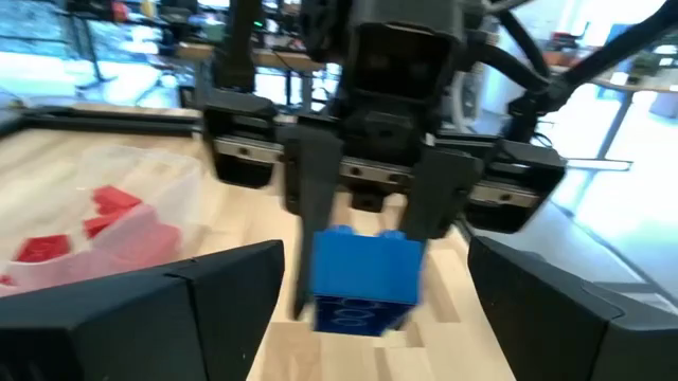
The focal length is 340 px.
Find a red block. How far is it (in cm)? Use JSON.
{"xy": [43, 249], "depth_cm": 31.6}
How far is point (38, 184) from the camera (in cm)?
46.6
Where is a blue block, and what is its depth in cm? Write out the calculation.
Pixel: (366, 268)
Opposite edges: (311, 277), (417, 285)
Size in the image = √((417 − 311)² + (285 − 277)²) = 106 px
True size ≈ 3.1 cm
Distance from the camera = focal length × true size / size in the image = 340 × 3.1 / 106 = 9.9 cm
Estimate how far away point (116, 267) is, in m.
0.287
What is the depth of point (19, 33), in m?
3.789
